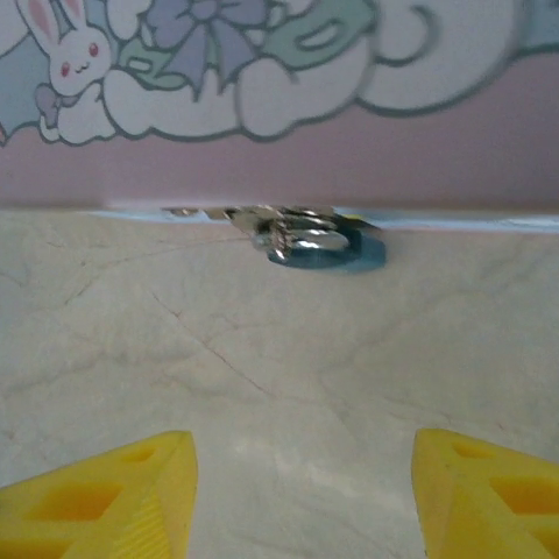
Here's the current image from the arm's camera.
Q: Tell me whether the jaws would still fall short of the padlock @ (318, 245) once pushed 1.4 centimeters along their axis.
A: Yes.
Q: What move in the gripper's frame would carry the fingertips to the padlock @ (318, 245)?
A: Right 0.4 centimeters, then up 3.5 centimeters, then forward 2.7 centimeters.
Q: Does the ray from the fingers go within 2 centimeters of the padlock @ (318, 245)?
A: No.
